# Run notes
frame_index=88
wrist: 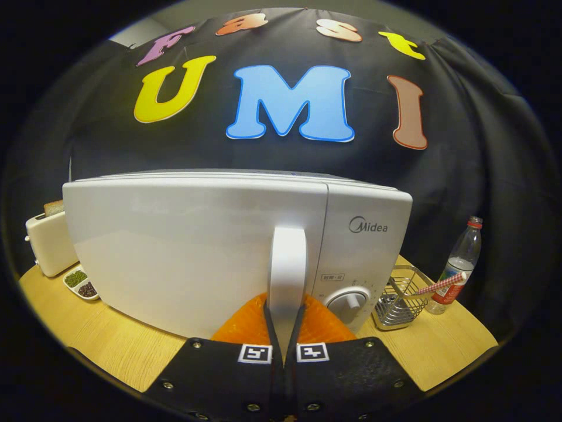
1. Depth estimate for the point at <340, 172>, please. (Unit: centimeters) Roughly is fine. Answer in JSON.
{"value_cm": 47}
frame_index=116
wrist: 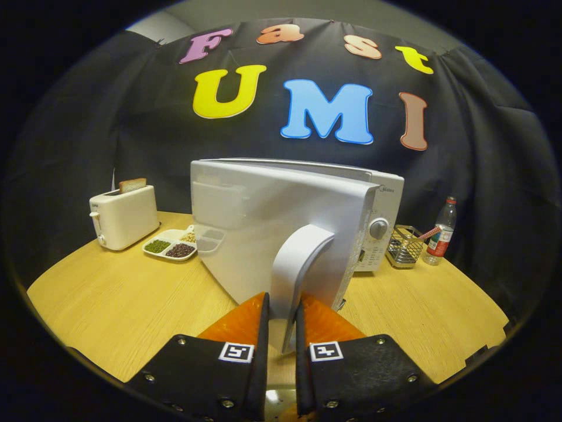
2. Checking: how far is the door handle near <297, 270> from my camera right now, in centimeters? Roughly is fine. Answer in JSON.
{"value_cm": 10}
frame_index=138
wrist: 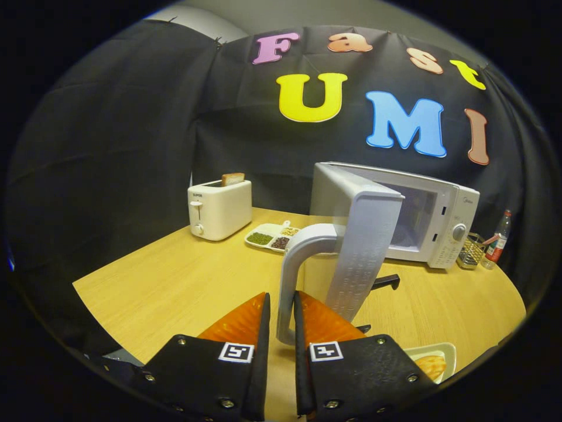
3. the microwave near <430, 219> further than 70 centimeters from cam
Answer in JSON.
{"value": false}
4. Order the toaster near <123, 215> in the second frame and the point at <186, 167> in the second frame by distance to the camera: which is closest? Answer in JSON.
{"value": "toaster near <123, 215> in the second frame"}
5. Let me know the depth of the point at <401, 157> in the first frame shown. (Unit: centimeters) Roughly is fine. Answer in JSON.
{"value_cm": 44}
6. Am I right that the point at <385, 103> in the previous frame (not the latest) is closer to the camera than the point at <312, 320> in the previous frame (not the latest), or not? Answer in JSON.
{"value": false}
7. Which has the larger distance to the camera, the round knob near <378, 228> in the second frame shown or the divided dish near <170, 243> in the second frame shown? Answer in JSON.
{"value": "divided dish"}
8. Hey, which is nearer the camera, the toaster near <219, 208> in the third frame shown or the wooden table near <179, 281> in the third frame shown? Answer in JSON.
{"value": "wooden table"}
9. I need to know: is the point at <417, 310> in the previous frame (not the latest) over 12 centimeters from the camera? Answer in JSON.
{"value": true}
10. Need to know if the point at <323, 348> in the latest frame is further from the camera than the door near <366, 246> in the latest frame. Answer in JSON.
{"value": false}
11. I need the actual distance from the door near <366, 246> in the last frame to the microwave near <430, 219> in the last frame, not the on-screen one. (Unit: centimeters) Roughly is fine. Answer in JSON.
{"value_cm": 36}
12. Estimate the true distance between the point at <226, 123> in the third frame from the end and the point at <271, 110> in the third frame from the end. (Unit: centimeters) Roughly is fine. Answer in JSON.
{"value_cm": 13}
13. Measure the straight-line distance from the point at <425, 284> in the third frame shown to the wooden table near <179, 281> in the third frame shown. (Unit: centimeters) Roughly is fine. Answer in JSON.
{"value_cm": 52}
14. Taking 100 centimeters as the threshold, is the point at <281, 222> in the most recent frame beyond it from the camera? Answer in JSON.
{"value": false}
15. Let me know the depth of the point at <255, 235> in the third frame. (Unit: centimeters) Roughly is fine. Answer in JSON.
{"value_cm": 53}
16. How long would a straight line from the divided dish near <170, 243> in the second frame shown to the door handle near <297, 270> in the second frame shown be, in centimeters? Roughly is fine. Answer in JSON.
{"value_cm": 45}
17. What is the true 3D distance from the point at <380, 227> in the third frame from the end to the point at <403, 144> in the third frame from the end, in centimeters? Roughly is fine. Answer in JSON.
{"value_cm": 47}
